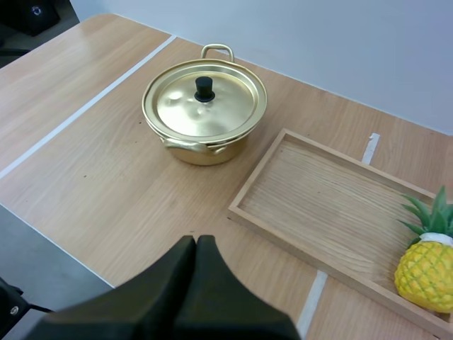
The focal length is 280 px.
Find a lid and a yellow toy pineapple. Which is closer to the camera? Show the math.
Lid: at (203, 100), depth: about 36.3 cm
Yellow toy pineapple: at (423, 274), depth: about 26.0 cm
Comparison: 26.0 < 36.3
Closer: yellow toy pineapple
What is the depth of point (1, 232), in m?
1.125
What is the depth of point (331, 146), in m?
0.426
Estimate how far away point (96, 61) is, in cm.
54.2
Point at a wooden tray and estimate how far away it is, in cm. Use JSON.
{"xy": [326, 207], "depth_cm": 35.8}
